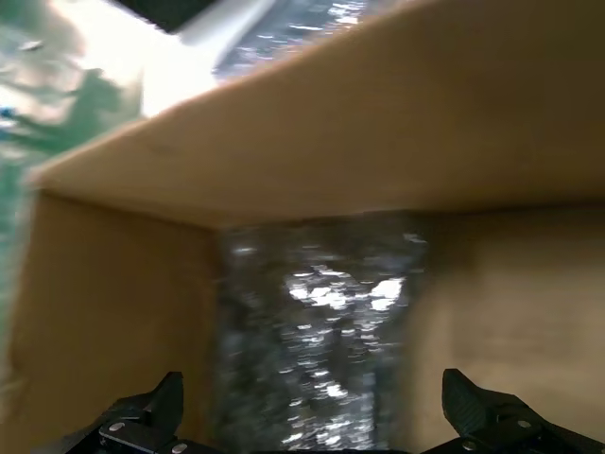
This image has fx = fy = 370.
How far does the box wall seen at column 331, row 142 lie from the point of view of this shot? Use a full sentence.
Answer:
The box wall seen at column 331, row 142 sits 0.128 metres from the camera.
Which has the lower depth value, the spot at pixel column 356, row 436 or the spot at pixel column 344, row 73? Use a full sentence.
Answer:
Looking at the spot at pixel column 356, row 436 and the spot at pixel column 344, row 73, what sits nearer the lens is the spot at pixel column 344, row 73.
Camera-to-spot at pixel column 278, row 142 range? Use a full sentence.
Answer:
The estimated depth of the spot at pixel column 278, row 142 from the camera is 0.132 metres.
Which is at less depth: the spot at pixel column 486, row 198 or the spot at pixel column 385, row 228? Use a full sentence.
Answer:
From the camera's viewpoint, the closer of the spot at pixel column 486, row 198 and the spot at pixel column 385, row 228 is the spot at pixel column 486, row 198.
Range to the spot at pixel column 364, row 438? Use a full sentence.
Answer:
The picture puts the spot at pixel column 364, row 438 at a depth of 0.213 metres.
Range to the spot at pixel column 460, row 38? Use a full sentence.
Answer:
The camera's distance to the spot at pixel column 460, row 38 comes out to 0.069 metres.
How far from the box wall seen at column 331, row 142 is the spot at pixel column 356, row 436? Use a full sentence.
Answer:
The straight-line distance between the spot at pixel column 356, row 436 and the box wall seen at column 331, row 142 is 0.177 metres.
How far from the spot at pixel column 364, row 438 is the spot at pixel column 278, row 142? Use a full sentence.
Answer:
The distance of the spot at pixel column 278, row 142 from the spot at pixel column 364, row 438 is about 0.178 metres.
